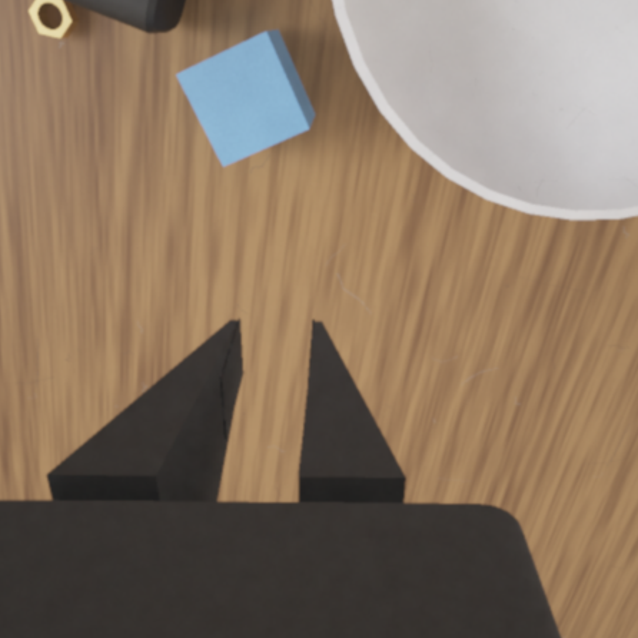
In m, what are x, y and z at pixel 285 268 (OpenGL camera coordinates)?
(-0.014, 0.022, -0.256)

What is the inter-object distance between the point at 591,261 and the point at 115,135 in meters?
0.20

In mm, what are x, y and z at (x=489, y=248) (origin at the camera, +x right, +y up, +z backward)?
(71, 29, -247)

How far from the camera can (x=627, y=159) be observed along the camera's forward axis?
20.2 cm

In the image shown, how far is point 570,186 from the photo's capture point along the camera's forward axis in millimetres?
198

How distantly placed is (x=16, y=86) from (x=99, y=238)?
64 mm

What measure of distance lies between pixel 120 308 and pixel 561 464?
220mm

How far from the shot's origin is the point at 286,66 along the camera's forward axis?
0.659 ft

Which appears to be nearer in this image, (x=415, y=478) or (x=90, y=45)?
(x=90, y=45)

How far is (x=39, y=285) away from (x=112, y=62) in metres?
0.10

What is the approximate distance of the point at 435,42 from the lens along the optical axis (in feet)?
0.66

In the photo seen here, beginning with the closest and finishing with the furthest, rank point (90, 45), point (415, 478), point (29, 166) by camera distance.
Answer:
1. point (90, 45)
2. point (29, 166)
3. point (415, 478)

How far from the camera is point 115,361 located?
11.10 inches

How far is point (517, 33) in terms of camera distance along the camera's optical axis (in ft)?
0.68

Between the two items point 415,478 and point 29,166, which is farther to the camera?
point 415,478

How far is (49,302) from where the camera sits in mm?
270

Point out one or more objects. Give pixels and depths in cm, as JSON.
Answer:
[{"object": "nut", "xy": [42, 16], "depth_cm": 21.4}, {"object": "block", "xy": [248, 97], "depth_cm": 19.5}, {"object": "bowl", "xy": [551, 39], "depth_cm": 20.7}]

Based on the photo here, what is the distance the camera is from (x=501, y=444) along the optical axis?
292 millimetres
